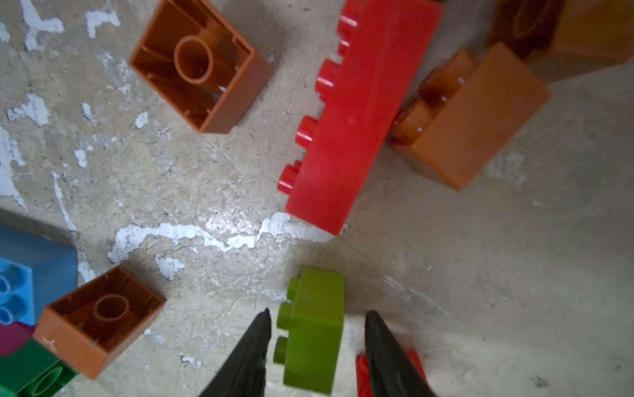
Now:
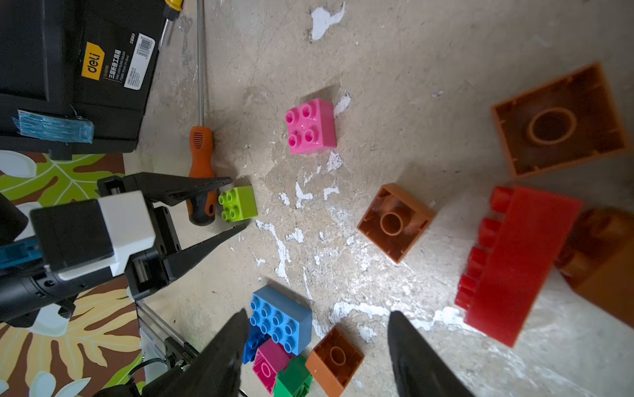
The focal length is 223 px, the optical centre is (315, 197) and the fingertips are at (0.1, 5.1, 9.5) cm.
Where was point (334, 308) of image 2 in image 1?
[118, 239]
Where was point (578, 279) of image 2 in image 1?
[413, 136]
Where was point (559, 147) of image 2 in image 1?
out of view
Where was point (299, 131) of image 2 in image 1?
out of view
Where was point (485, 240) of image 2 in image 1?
[323, 91]
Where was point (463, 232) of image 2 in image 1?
[304, 105]
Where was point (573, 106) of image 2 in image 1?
out of view
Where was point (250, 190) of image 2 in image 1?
out of view
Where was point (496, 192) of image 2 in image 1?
[344, 13]
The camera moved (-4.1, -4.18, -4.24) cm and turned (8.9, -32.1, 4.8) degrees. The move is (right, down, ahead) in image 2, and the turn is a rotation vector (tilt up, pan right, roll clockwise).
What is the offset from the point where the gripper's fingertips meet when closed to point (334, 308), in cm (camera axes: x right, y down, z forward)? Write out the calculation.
Match in image 1: (118, 239)
Lens distortion: small
Corrected for the turn = (118, 239) rotated by (-8.9, 32.1, -4.8) degrees = (279, 270)
Shift in x = 279 - 334 = -55 px
Pixels from centre = 279 - 315 = -36 px
Depth = (focal length * move right - pixels from centre * move ahead) / shift = (223 * (-4.1) - (-36) * (-4.24)) / (-55) = (-914.3 - 152.64) / (-55) = -1066.94 / (-55) = 19.4 cm
Right of the camera ~ 1.7 cm
Down from the camera ~ 9.1 cm
From the fingertips = (right, down, depth) - fingertips = (1.7, 9.1, 19.4) - (0.1, 5.1, 9.5) = (1.6, 4.0, 9.9) cm
Is that point where the fingertips would close? no
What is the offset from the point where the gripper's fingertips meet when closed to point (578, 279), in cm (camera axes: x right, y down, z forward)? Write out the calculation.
Match in image 1: (413, 136)
Lens distortion: small
Corrected for the turn = (413, 136) rotated by (-8.9, 32.1, -4.8) degrees = (621, 129)
Shift in y = 129 - 279 = -150 px
Pixels from centre = 129 - 197 = -68 px
Depth = (focal length * move down - pixels from centre * move ahead) / shift = (223 * (-4.18) - (-68) * (-4.24)) / (-150) = (-932.14 - 288.32) / (-150) = -1220.46 / (-150) = 8.1 cm
Right of the camera ~ 9.6 cm
Down from the camera ~ 2.8 cm
From the fingertips = (right, down, depth) - fingertips = (9.6, 2.8, 8.1) - (0.1, 5.1, 9.5) = (9.5, -2.3, -1.4) cm
Is that point where the fingertips would close? no
